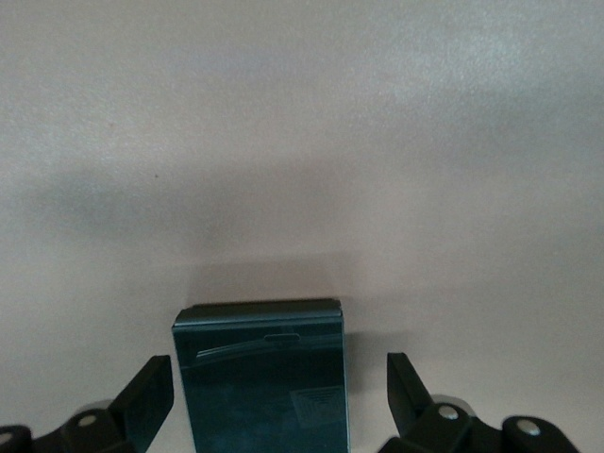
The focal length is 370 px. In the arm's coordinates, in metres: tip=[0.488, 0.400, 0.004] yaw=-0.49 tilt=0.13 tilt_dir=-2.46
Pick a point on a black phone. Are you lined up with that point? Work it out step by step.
Black phone: pixel (263, 386)
Going straight down, the gripper lands at: (280, 360)
Error right in the picture ≈ -0.005 m
Error up in the picture ≈ -0.005 m
Picture right, in the arm's axes = (cos(yaw), sin(yaw)) = (cos(-0.49), sin(-0.49)) = (0.882, -0.471)
Picture up, in the arm's axes = (-sin(yaw), cos(yaw)) = (0.471, 0.882)
Move = error right × picture right + error up × picture up = -0.005 × (0.882, -0.471) + (-0.005) × (0.471, 0.882) = (-0.007, -0.002) m
Goal = tip + move = (0.488, 0.400) + (-0.007, -0.002) = (0.481, 0.398) m
Distance to move = √((-0.007)² + (-0.002)²) = 0.007 m
Lined up (within 0.02 m)? 0.007 < 0.02, so yes
